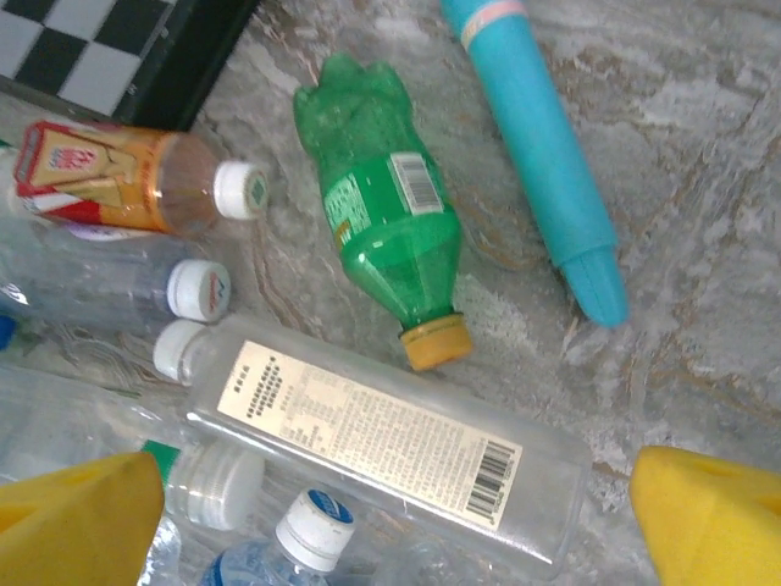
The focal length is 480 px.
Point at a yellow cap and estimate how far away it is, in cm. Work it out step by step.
Location: (441, 341)
Edges: (408, 353), (468, 331)
Size in the image = √((468 - 408)² + (353 - 331)²) = 64 px
Real size ≈ 2.8 cm
Distance from the camera = focal length · real size / size in the image = 480 · 2.8 / 64 = 21.0 cm
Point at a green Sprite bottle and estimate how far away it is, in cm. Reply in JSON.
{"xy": [392, 216], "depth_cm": 20.7}
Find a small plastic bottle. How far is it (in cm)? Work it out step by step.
Location: (112, 176)
Edges: (17, 164), (267, 194)
Size in the image = √((267 - 17)² + (194 - 164)²) = 252 px
Real size ≈ 13.4 cm
Distance from the camera = focal length · real size / size in the image = 480 · 13.4 / 252 = 25.5 cm
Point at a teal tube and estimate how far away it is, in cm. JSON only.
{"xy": [492, 27], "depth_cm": 24.6}
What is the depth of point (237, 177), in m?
0.25
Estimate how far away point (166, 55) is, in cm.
27.5
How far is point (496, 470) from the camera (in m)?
0.18
